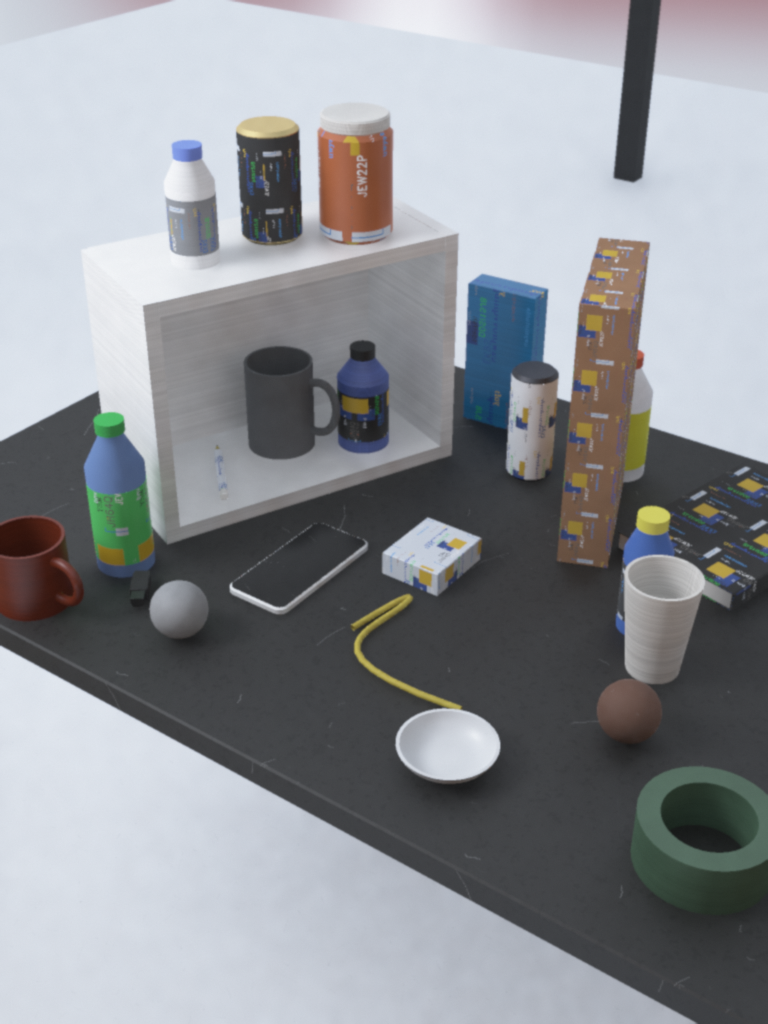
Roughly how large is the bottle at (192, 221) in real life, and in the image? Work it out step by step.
Actual size ≈ 12.9 cm
Opposite edges: (186, 140), (196, 269)
Size in pixels = √((196 - 186)² + (269 - 140)²) = 129 px
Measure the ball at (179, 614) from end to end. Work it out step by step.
Actual size ≈ 5.5 cm
Opposite edges: (179, 581), (179, 638)
Size in pixels = 638 - 581 = 57 px
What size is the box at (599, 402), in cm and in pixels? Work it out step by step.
Actual size ≈ 34.2 cm
Opposite edges: (581, 564), (618, 239)
Size in pixels = √((618 - 581)² + (564 - 239)²) = 327 px
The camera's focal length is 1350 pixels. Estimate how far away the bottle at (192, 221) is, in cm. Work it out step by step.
Depth = focal length × actual size / size in pixels = 1350 × 12.9 / 129 = 135.0 cm
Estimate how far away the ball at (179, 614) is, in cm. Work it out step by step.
Depth = focal length × actual size / size in pixels = 1350 × 5.5 / 57 = 130.3 cm
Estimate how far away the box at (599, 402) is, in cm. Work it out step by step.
Depth = focal length × actual size / size in pixels = 1350 × 34.2 / 327 = 141.2 cm
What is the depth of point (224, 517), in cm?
149.1
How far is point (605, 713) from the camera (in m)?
1.178
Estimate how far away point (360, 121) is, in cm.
137.6
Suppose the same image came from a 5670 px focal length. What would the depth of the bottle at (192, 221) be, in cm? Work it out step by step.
Depth = focal length × actual size / size in pixels = 5670 × 12.9 / 129 = 567.0 cm
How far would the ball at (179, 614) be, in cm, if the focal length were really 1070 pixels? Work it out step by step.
Depth = focal length × actual size / size in pixels = 1070 × 5.5 / 57 = 103.2 cm
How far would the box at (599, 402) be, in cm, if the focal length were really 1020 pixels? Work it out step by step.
Depth = focal length × actual size / size in pixels = 1020 × 34.2 / 327 = 106.7 cm
